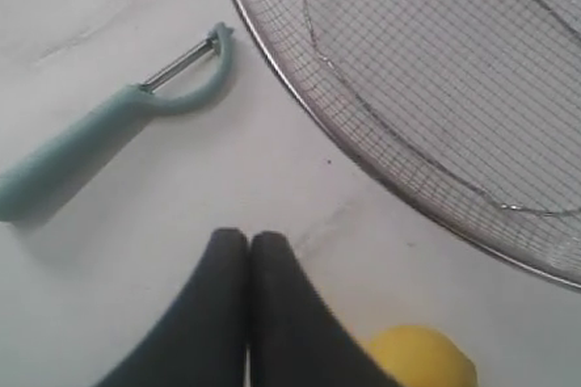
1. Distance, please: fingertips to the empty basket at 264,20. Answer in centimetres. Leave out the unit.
23.6
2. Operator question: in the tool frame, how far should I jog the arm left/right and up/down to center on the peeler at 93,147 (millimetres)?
left 83; down 69
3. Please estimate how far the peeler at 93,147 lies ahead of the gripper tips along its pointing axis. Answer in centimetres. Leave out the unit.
22.2
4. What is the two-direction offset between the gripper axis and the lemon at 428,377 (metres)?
right 0.074; down 0.125
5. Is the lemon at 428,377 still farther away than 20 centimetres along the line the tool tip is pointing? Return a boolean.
False
